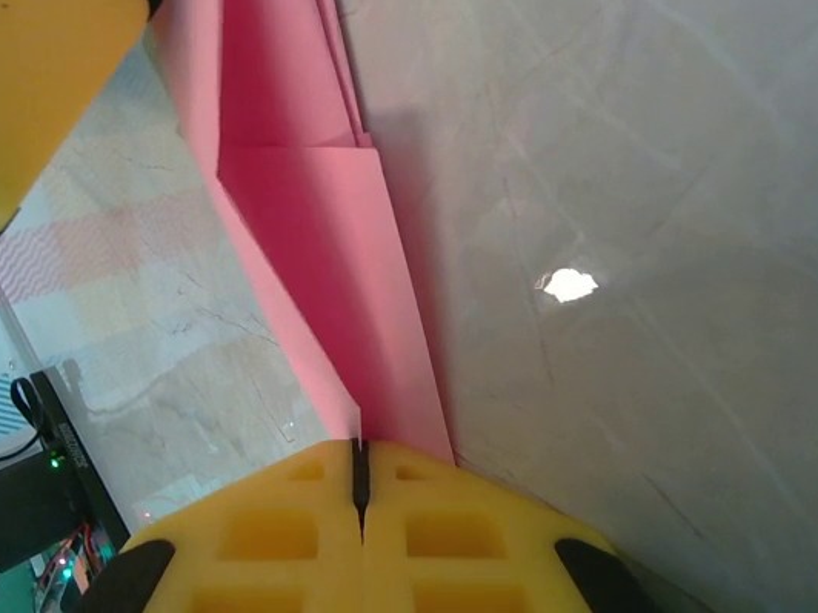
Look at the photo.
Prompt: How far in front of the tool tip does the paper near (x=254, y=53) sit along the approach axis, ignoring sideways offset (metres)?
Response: 0.018 metres

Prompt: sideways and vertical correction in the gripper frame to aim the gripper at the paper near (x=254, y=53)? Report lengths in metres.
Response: 0.015 metres to the left, then 0.060 metres up

